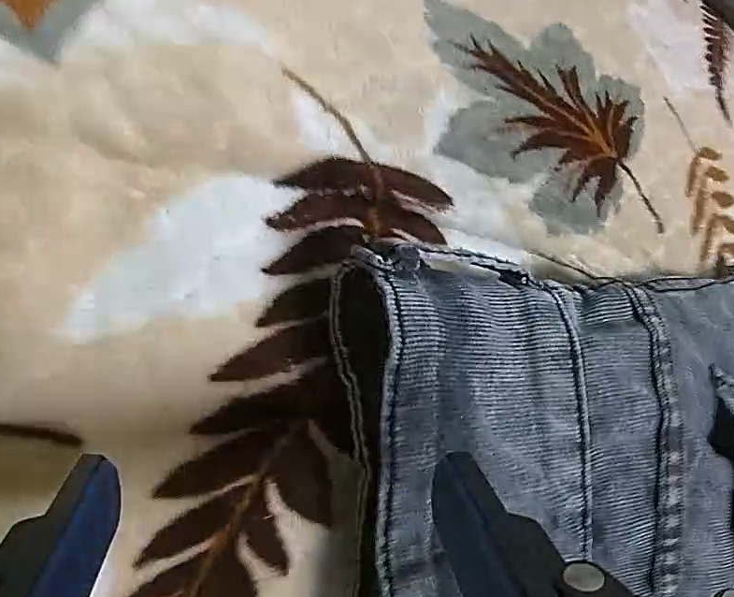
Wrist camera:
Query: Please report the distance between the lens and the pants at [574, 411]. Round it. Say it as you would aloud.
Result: Six inches
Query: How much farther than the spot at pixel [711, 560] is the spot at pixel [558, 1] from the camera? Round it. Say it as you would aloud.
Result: Four inches
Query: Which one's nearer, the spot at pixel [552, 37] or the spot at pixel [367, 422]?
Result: The spot at pixel [367, 422]
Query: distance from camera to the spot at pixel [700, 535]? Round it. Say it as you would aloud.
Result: Seven inches
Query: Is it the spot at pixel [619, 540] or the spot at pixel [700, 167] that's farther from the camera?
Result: The spot at pixel [700, 167]
